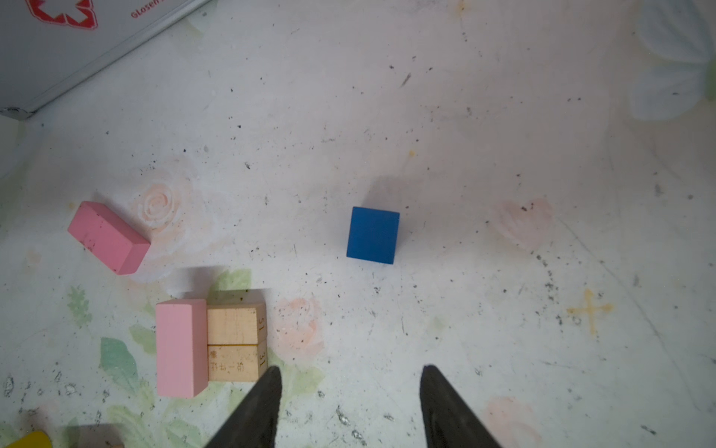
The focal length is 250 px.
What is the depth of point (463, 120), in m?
0.17
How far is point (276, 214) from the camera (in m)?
0.20
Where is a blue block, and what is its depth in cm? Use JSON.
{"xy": [374, 224], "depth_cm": 15.3}
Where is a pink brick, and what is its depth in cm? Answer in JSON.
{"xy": [108, 237], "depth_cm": 20.1}
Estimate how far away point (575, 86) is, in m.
0.17
